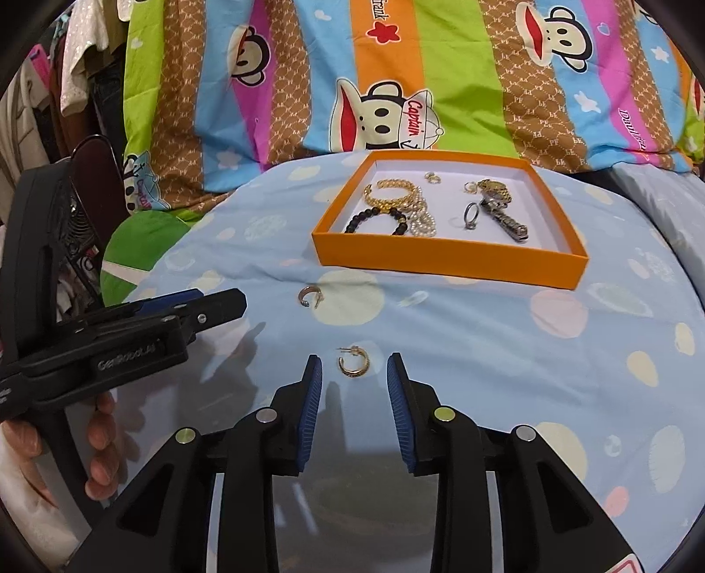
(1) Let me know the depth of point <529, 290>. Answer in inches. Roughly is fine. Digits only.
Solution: 7
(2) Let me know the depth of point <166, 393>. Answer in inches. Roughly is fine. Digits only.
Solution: 6
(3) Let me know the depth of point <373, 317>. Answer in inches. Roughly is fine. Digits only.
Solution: 7
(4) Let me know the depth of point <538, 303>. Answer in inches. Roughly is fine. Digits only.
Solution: 6
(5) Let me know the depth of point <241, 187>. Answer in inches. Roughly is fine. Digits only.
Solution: 16
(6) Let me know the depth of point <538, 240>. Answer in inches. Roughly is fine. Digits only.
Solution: 8
